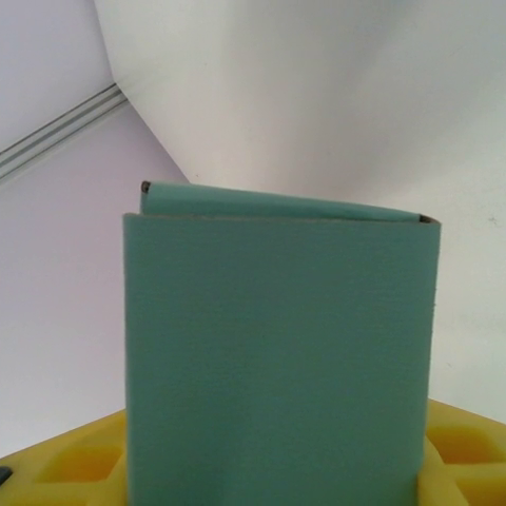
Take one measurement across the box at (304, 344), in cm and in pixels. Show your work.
Real span ≈ 4.2 cm
Edges: (125, 344), (430, 344)
Span in pixels = 430 - 125 = 305 px
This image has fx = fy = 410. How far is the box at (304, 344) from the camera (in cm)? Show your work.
Depth = focal length · real span / span in pixels = 410 · 4.2 / 305 = 5.6 cm
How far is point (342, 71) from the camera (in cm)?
23.8
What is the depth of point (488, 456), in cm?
6.3
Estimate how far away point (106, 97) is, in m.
0.75
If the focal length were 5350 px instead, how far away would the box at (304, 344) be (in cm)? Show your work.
Depth = focal length · real span / span in pixels = 5350 · 4.2 / 305 = 73.7 cm
